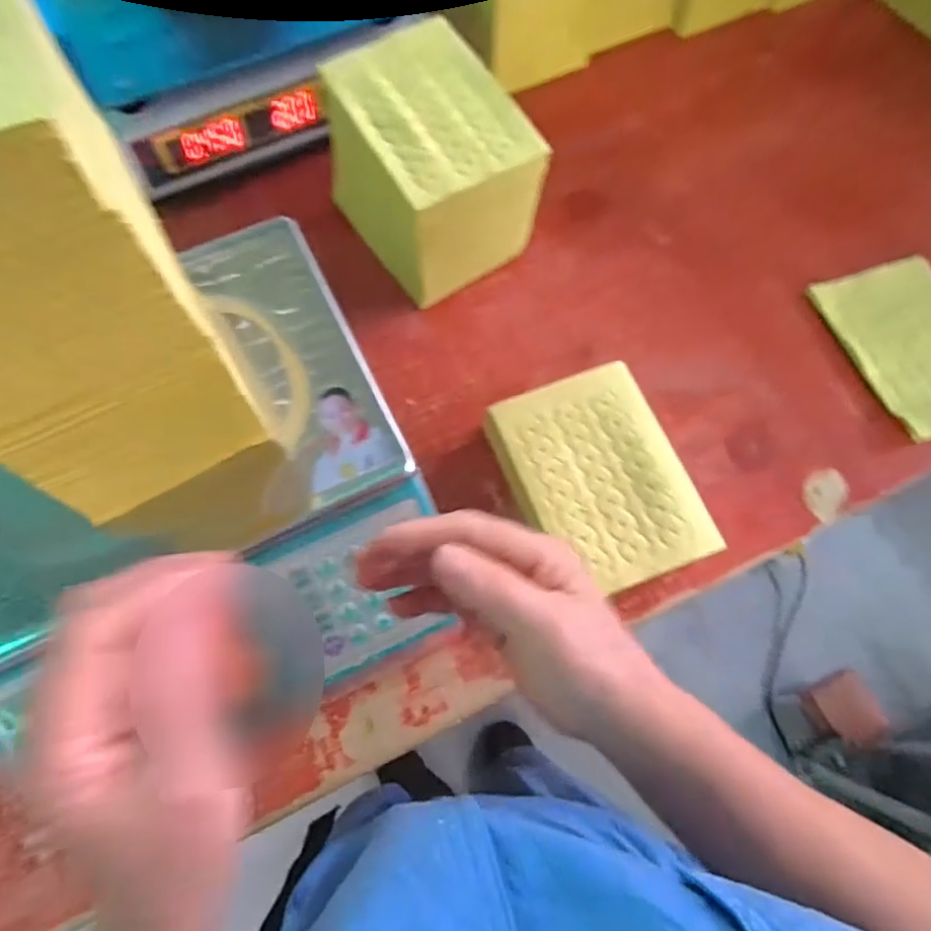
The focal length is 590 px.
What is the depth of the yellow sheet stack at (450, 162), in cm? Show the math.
Opposite edges: (348, 51), (509, 262)
Physical span ≈ 22.7 cm
Span in pixels = √((509 - 348)² + (262 - 51)²) = 265 px
Depth = focal length × physical span / span in pixels = 590 × 22.7 / 265 = 50.5 cm
